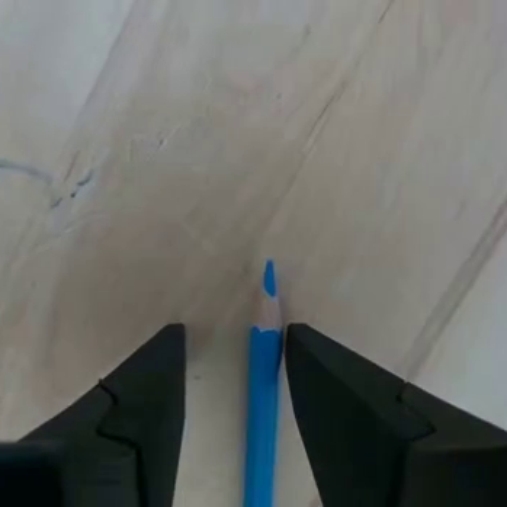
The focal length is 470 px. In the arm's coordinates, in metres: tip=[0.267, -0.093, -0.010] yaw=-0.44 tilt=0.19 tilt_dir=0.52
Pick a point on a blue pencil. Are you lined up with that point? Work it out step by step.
Blue pencil: pixel (266, 342)
Spot straight below the gripper: (237, 348)
Offset right in the picture: about 0.007 m
Offset up in the picture: about 0.001 m
Picture right, in the arm's axes = (cos(yaw), sin(yaw)) = (cos(-0.44), sin(-0.44)) = (0.905, -0.426)
Picture up, in the arm's axes = (-sin(yaw), cos(yaw)) = (0.426, 0.905)
Move = offset right * picture right + offset up * picture up = 0.007 * (0.905, -0.426) + 0.001 * (0.426, 0.905) = (0.007, -0.002) m
Target = tip + move = (0.267, -0.093) + (0.007, -0.002) = (0.274, -0.095) m
Length of the move = sqrt(0.007^2 + (-0.002)^2) = 0.007 m
Lined up (within 0.02 m)? 0.007 < 0.02, so yes
